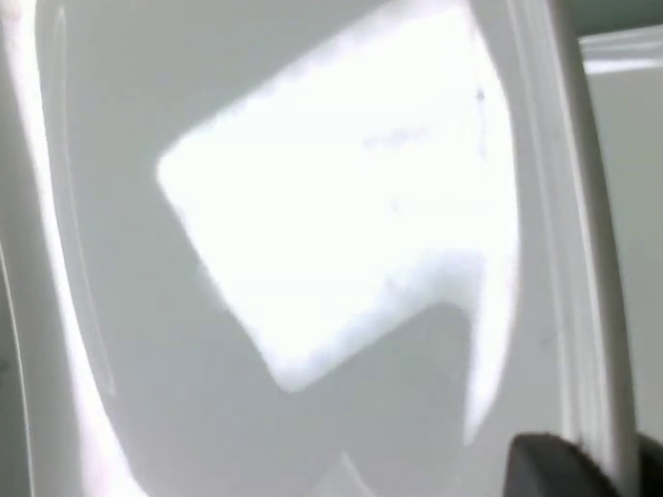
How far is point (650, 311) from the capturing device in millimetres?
356

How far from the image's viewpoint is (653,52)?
0.381m

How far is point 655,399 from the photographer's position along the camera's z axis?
1.117 ft

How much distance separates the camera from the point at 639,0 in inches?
16.17

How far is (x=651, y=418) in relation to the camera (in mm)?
340

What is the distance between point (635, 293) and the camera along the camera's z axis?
36.6 centimetres

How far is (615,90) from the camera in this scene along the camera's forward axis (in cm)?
39.6
